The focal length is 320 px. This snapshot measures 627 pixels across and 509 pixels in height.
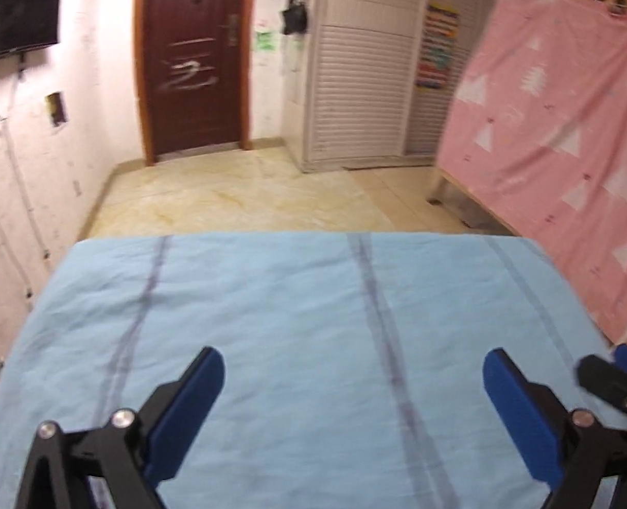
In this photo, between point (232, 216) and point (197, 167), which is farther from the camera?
point (197, 167)

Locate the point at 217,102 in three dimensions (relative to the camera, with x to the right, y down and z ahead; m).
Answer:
(-0.788, -1.200, 2.234)

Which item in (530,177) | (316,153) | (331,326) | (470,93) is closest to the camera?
(331,326)

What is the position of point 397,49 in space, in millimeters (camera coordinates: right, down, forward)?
(516, -1388, 1750)

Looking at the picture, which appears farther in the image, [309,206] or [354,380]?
[309,206]

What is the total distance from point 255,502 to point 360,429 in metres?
0.080

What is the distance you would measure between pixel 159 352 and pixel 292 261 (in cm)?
14.5

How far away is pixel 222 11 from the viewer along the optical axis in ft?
5.819

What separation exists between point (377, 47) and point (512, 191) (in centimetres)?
125.9

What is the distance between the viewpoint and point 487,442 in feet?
0.518

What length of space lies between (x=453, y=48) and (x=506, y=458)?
101.64 inches

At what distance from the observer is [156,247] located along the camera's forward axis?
30.6cm

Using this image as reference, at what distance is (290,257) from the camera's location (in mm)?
299

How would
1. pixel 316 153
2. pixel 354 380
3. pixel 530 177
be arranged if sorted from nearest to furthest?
1. pixel 354 380
2. pixel 530 177
3. pixel 316 153

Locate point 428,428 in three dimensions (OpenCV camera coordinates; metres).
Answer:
(0.071, 0.112, 0.171)

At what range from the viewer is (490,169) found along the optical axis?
1.406m

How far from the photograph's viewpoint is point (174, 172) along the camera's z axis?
2188mm

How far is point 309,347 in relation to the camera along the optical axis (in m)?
0.223

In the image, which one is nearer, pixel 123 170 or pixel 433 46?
pixel 433 46

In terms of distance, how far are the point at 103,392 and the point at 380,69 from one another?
220.4cm

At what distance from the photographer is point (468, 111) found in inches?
57.72

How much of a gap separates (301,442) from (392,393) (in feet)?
0.228

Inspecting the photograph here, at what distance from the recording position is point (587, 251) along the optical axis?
3.073ft
